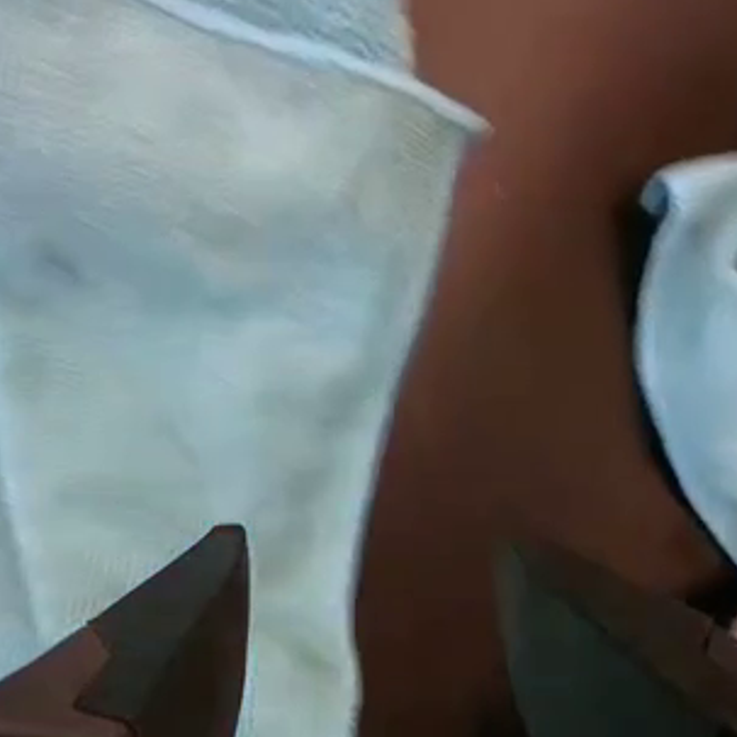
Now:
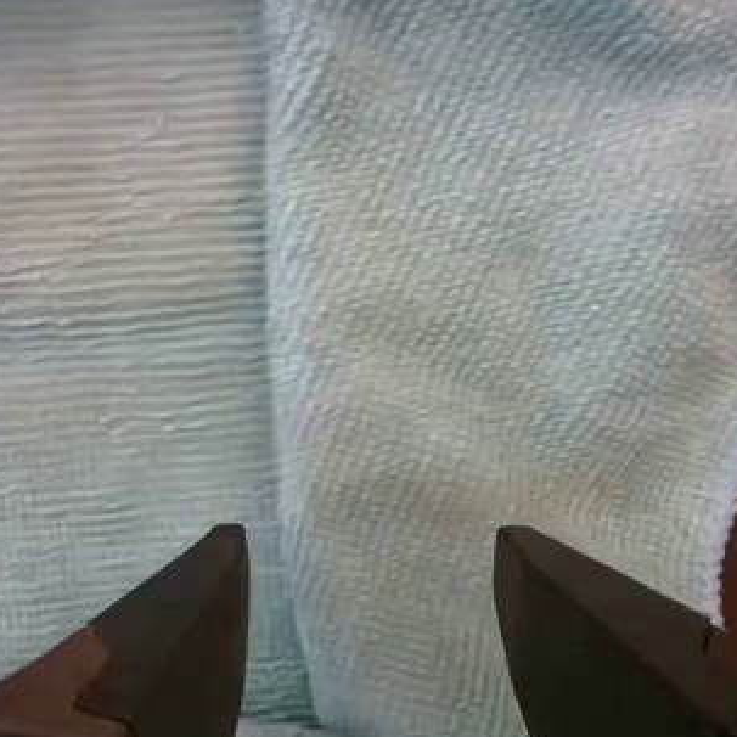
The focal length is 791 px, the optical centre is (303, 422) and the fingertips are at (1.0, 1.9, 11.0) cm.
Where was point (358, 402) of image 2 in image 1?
[84, 546]
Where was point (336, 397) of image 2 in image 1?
[67, 545]
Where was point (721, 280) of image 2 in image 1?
[305, 425]
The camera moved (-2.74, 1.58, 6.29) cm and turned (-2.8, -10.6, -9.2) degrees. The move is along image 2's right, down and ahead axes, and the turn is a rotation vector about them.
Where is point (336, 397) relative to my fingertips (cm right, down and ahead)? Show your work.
In image 1: (67, 545)
Lens distortion: small
With the camera's turn undone = (67, 545) rotated by (2.8, 10.6, 9.2) degrees = (207, 476)
Parallax in x = 207 - 336 = -129 px
Pixels from centre = 207 - 303 = -96 px
Depth = (focal length * move right - pixels from centre * move ahead) / parallax = (791 * (-2.74) - (-96) * 6.29) / (-129) = (-2167.34 - (-603.84)) / (-129) = -1563.5 / (-129) = 12.1 cm
Right of the camera = (x - centre x) * depth / focal length = (336 - 303) * 12.1 / 791 = 0.5 cm
Down from the camera = (y - centre y) * depth / focal length = (397 - 422) * 12.1 / 791 = -0.4 cm
Offset = (right, down, depth) - fingertips = (0.5, -0.4, 12.1) - (1.0, 1.9, 11.0) = (-0.5, -2.3, 1.1) cm
Would the fingertips close on that exact spot? no
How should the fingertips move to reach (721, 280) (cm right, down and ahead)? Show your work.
In image 1: (305, 425)
Lens distortion: small
With the camera's turn undone = (305, 425) rotated by (2.8, 10.6, 9.2) degrees = (455, 398)
Parallax in x = 455 - 721 = -266 px
Pixels from centre = 455 - 303 = 152 px
Depth = (focal length * move right - pixels from centre * move ahead) / parallax = (791 * (-2.74) - 152 * 6.29) / (-266) = (-2167.34 - 956.08) / (-266) = -3123.42 / (-266) = 11.7 cm
Right of the camera = (x - centre x) * depth / focal length = (721 - 303) * 11.7 / 791 = 6.2 cm
Down from the camera = (y - centre y) * depth / focal length = (280 - 422) * 11.7 / 791 = -2.1 cm
Offset = (right, down, depth) - fingertips = (6.2, -2.1, 11.7) - (1.0, 1.9, 11.0) = (5.2, -4.0, 0.7) cm
Would the fingertips close on that exact spot? no
